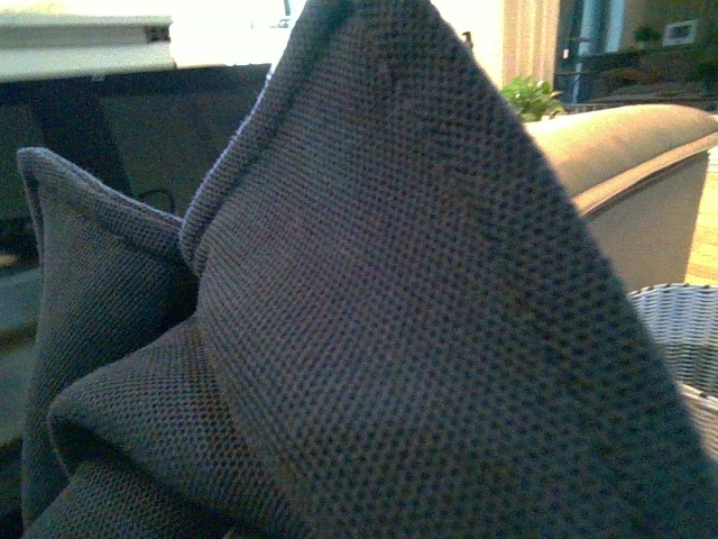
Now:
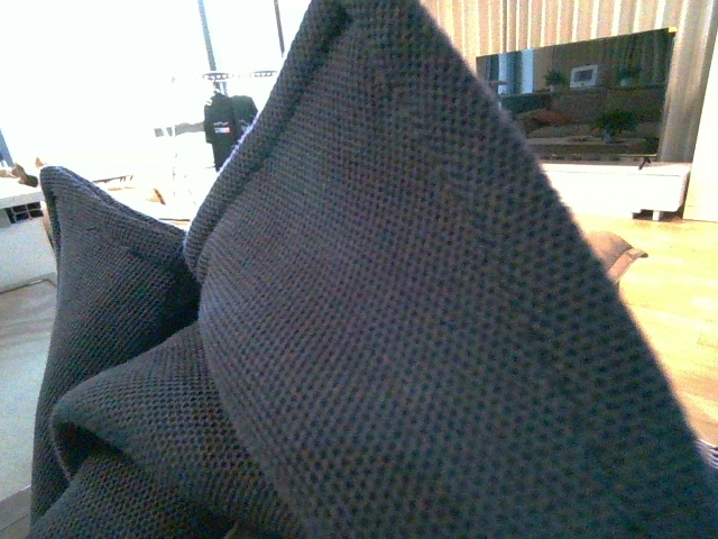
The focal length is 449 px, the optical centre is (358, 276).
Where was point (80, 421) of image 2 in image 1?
on the gripper
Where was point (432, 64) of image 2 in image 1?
moved
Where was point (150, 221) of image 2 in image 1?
moved
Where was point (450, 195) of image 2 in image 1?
moved
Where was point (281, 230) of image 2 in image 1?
moved
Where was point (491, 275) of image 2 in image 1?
moved
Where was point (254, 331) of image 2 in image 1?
moved
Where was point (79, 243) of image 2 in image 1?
moved
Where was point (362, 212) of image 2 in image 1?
moved
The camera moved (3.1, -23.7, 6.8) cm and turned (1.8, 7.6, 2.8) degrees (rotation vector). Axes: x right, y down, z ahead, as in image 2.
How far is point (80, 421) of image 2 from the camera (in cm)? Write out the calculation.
Same point in image 1: it moves with the camera, so can't triangulate
Depth ≈ 6.8 cm
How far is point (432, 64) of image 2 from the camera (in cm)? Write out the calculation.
Same point in image 1: it moved, so can't triangulate
Depth ≈ 5.5 cm
